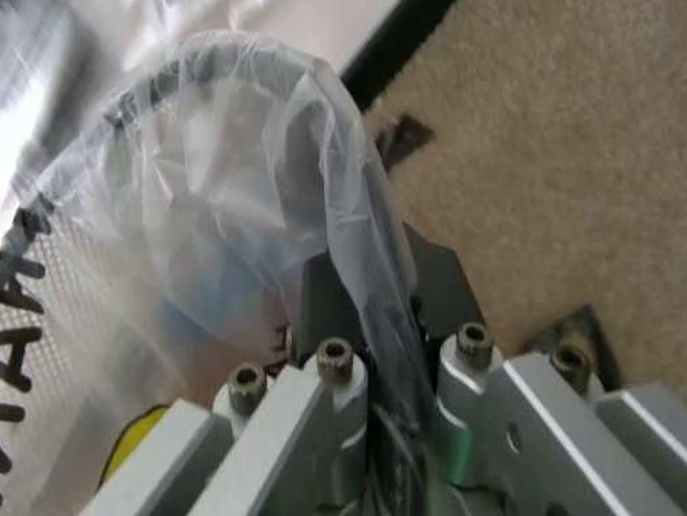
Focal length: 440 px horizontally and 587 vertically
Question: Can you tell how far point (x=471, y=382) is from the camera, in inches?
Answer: 3.6

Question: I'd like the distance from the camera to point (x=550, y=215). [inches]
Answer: 13.8

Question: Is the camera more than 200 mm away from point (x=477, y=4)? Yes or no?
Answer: yes

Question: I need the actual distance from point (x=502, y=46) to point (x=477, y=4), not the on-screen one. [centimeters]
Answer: 5.1

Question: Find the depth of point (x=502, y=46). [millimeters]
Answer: 408

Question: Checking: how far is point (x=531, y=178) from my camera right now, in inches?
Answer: 14.4

